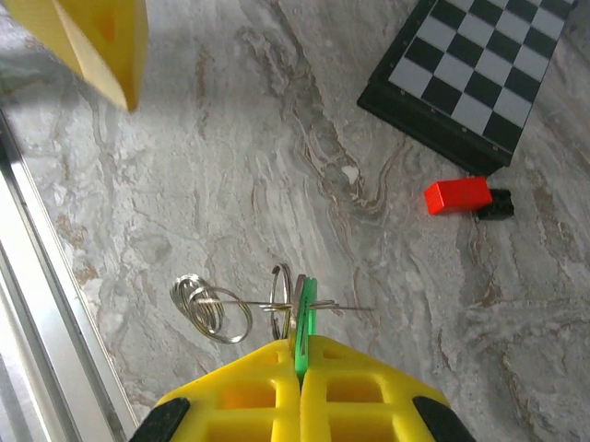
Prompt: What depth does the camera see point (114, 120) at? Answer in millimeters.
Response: 373 millimeters

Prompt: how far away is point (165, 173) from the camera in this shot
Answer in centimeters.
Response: 36.5 centimeters

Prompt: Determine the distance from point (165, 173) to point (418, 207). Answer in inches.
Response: 10.7 inches

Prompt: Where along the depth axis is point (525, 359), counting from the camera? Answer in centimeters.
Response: 36.6 centimeters

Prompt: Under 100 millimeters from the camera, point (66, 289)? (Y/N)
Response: N

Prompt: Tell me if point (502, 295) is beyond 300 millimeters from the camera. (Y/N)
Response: Y

